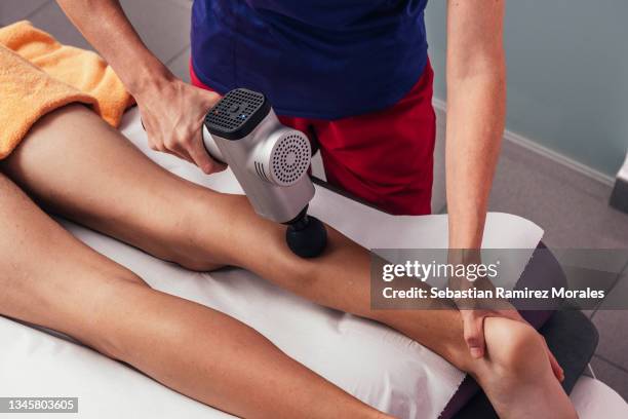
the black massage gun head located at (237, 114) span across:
0.05 metres
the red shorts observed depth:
1.80 metres
